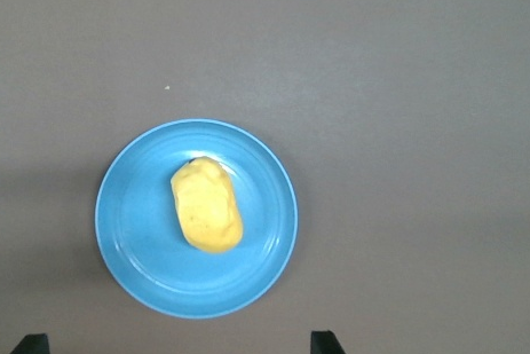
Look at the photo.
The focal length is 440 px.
Q: I'm about to grab the light-blue plate near [182, 281]. How wide is it in metres? Reply in plain English.
A: Best guess: 0.198 meters.
